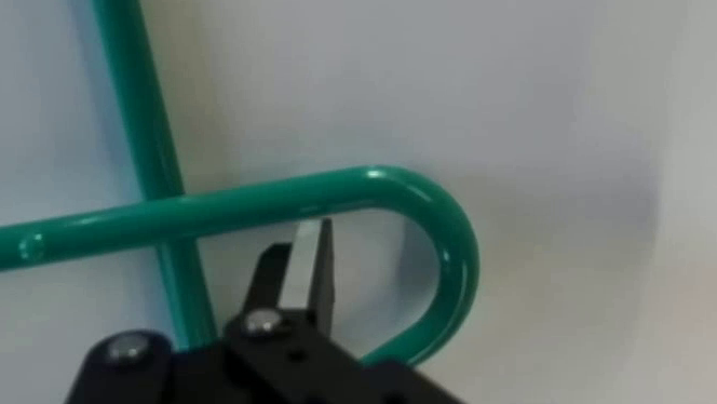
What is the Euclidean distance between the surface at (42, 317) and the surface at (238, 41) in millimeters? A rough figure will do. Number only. 76
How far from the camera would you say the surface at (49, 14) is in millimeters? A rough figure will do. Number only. 150
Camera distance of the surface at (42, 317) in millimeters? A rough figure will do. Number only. 169
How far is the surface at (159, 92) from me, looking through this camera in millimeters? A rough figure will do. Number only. 153
